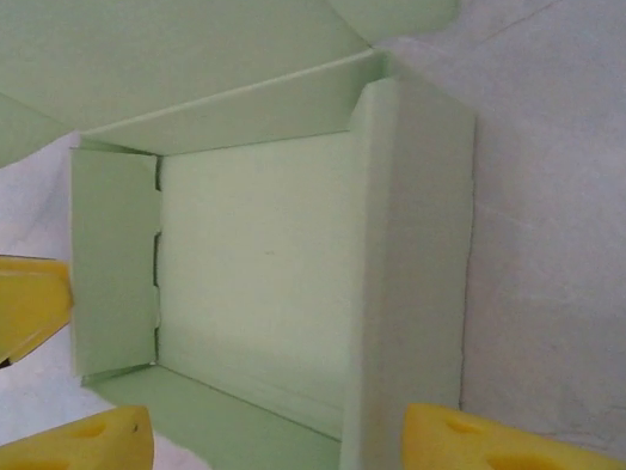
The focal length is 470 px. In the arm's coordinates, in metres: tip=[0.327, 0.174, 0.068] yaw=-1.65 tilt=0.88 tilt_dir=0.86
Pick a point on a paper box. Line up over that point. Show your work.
Paper box: pixel (271, 178)
Going straight down, the gripper lands at: (414, 375)
Error right in the picture ≈ -0.054 m
Error up in the picture ≈ 0.063 m
Picture right, in the arm's axes = (cos(yaw), sin(yaw)) = (cos(-1.65), sin(-1.65)) = (-0.079, -0.997)
Picture up, in the arm's axes = (-sin(yaw), cos(yaw)) = (0.997, -0.079)
Move = error right × picture right + error up × picture up = -0.054 × (-0.079, -0.997) + 0.063 × (0.997, -0.079) = (0.067, 0.049) m
New position = tip + move = (0.327, 0.174) + (0.067, 0.049) = (0.394, 0.223) m
Length of the move = √(0.067² + 0.049²) = 0.083 m
Lined up before the move (within 0.02 m)? 0.083 ≥ 0.02, so no
